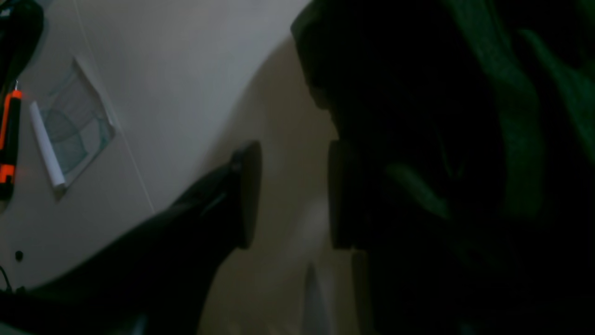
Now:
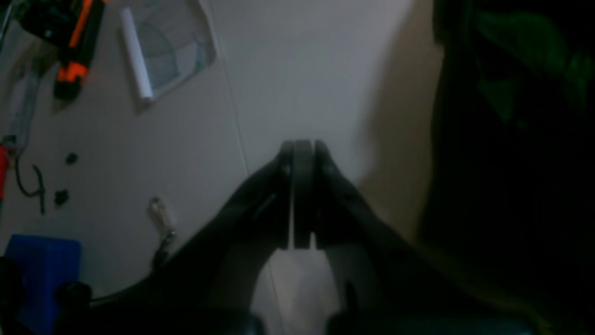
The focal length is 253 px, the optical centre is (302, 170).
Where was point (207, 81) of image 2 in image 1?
[113, 154]
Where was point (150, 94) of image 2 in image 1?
[63, 180]
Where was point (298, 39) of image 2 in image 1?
[180, 95]
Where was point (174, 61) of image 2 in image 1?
[81, 142]
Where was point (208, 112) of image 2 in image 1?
[120, 184]
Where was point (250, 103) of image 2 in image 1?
[152, 167]
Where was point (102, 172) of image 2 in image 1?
[45, 264]
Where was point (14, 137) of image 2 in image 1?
out of view
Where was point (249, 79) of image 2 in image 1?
[147, 144]
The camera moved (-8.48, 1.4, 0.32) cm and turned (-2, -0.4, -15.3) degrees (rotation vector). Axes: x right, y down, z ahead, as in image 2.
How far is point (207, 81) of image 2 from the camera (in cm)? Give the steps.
In image 1: (113, 154)
Lens distortion: small
With the camera's turn undone = (113, 154) rotated by (2, 0.4, 15.3) degrees = (127, 96)
Disparity in x = 127 - 207 = -80 px
Pixels from centre = 127 - 302 = -175 px
Depth = (focal length · move right - pixels from centre · move ahead) / disparity = (253 · (-8.48) - (-175) · 0.32) / (-80) = (-2145.44 - (-56)) / (-80) = -2089.44 / (-80) = 26.1 cm
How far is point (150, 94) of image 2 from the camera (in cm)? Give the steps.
In image 1: (63, 180)
Lens distortion: small
With the camera's turn undone = (63, 180) rotated by (2, 0.4, 15.3) degrees = (72, 108)
Disparity in x = 72 - 150 = -78 px
Pixels from centre = 72 - 302 = -230 px
Depth = (focal length · move right - pixels from centre · move ahead) / disparity = (253 · (-8.48) - (-230) · 0.32) / (-78) = (-2145.44 - (-73.6)) / (-78) = -2071.84 / (-78) = 26.6 cm
